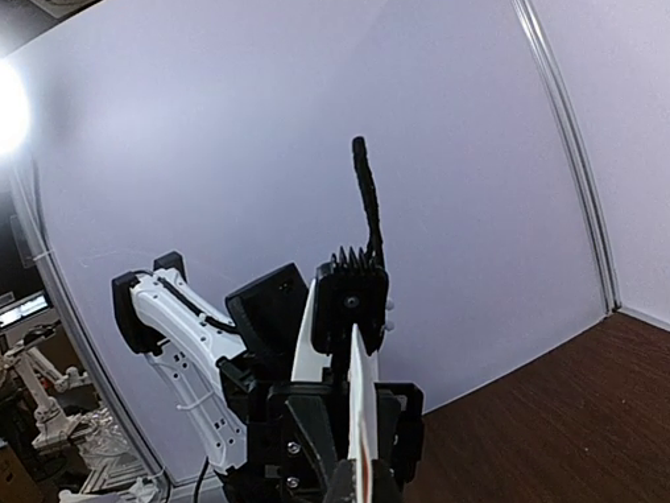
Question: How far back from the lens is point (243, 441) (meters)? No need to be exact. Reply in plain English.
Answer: From the lens, point (243, 441) is about 0.56 meters away.

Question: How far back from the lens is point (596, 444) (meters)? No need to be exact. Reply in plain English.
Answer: From the lens, point (596, 444) is about 0.51 meters away.

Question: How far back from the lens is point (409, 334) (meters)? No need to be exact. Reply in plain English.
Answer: From the lens, point (409, 334) is about 0.80 meters away.

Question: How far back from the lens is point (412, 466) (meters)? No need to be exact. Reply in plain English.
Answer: From the lens, point (412, 466) is about 0.25 meters away.

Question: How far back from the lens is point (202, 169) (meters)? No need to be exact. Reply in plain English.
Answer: From the lens, point (202, 169) is about 0.72 meters away.

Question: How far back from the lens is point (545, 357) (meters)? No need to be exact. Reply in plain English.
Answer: From the lens, point (545, 357) is about 0.77 meters away.

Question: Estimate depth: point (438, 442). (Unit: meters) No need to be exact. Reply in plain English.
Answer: In camera coordinates, point (438, 442) has a depth of 0.67 meters.

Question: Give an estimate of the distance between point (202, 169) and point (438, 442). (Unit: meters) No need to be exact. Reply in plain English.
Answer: In the real scene, point (202, 169) and point (438, 442) are separated by 0.60 meters, point to point.

